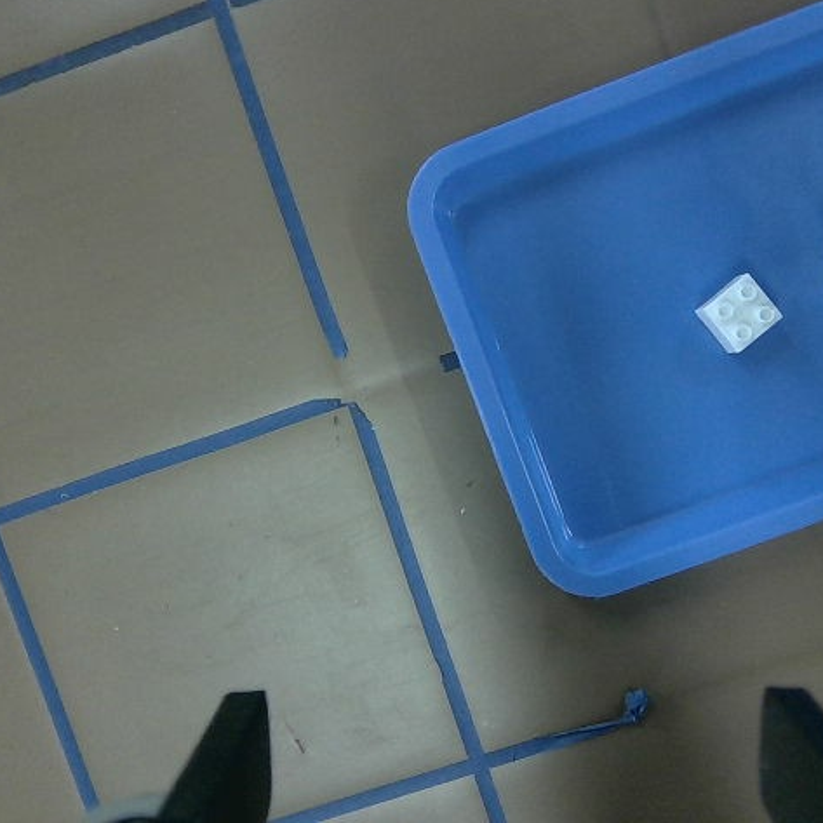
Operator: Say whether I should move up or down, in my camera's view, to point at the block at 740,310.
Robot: To point straight at the block at 740,310, the robot's hand shifts in its camera picture up.
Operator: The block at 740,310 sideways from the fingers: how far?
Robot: Laterally, the block at 740,310 lies away from the gripper tips by 14.4 cm to the right.
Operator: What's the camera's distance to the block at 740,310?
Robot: The photo places the block at 740,310 at a depth of 45.2 cm.
